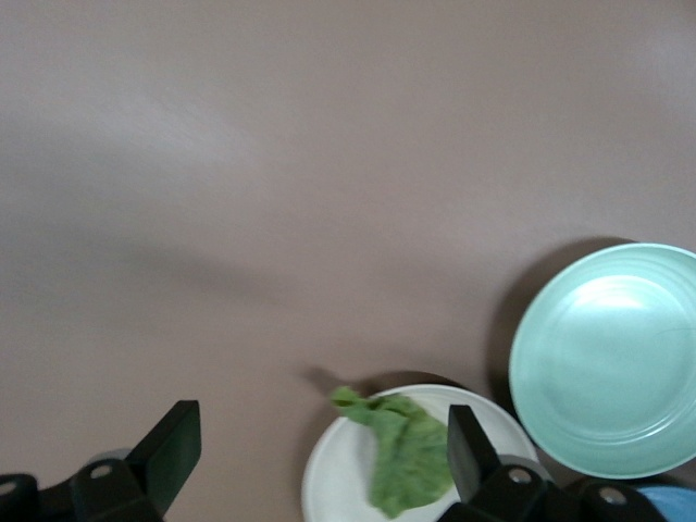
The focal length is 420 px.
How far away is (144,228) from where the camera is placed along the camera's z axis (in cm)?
34.5

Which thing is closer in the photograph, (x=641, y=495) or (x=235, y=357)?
(x=641, y=495)

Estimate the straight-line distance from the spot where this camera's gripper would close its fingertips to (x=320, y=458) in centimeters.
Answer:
21.1

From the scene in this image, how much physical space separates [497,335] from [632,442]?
149mm

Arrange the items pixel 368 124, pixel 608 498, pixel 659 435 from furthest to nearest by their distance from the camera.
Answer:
pixel 659 435
pixel 368 124
pixel 608 498

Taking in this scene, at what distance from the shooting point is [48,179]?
0.339 meters

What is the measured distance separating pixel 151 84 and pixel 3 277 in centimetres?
20.3

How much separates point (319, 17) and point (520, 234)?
0.771 feet

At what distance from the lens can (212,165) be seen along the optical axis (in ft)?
1.111

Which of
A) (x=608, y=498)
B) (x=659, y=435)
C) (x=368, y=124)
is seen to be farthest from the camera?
(x=659, y=435)

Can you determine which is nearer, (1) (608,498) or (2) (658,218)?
(1) (608,498)

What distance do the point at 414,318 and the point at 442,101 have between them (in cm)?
17.7

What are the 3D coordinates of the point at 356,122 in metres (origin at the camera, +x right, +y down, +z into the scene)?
(0.004, -0.114, 0.335)

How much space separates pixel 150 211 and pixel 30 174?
3.92 inches

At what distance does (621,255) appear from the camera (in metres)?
0.328

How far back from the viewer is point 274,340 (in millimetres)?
358

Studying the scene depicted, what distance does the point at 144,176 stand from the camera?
1.113 ft

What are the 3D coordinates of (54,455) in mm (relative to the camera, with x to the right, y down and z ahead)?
(-263, 168, 370)

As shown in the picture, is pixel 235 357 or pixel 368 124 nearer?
pixel 368 124

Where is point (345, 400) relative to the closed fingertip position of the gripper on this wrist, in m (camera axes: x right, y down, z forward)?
(0.006, 0.042, 0.162)

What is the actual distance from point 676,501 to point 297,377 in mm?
339

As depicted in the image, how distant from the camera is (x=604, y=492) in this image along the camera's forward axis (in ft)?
0.318

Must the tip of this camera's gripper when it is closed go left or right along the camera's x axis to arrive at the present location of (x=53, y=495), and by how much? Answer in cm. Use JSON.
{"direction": "left", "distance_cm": 6.2}

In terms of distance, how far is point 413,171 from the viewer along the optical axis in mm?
340

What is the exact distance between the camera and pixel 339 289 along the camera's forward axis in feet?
1.158

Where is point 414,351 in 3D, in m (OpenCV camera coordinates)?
(0.054, 0.074, 0.360)

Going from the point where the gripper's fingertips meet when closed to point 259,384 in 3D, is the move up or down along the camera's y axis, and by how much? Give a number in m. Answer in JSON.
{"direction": "down", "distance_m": 0.040}
